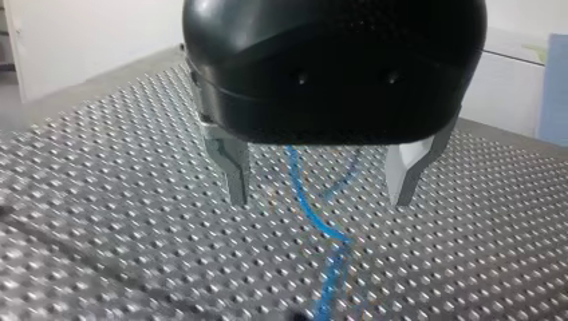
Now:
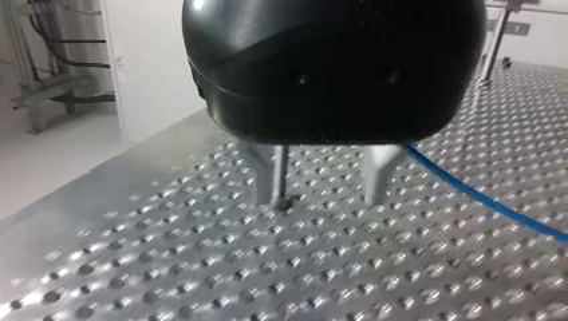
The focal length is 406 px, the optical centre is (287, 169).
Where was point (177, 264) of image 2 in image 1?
out of view
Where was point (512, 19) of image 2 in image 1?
hidden
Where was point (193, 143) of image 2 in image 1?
out of view
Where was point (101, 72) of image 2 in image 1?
[6, 40]
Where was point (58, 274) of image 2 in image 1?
out of view
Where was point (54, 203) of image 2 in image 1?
out of view
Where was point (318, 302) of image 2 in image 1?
out of view
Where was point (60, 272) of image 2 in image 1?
out of view
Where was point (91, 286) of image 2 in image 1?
out of view
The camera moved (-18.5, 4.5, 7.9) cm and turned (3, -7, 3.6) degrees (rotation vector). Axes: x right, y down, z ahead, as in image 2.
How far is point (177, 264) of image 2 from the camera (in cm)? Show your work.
In image 1: out of view, so can't triangulate
Depth by eye ≈ 21.2 cm
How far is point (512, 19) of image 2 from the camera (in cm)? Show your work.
In image 1: hidden, so can't triangulate
Depth by eye ≈ 98.9 cm
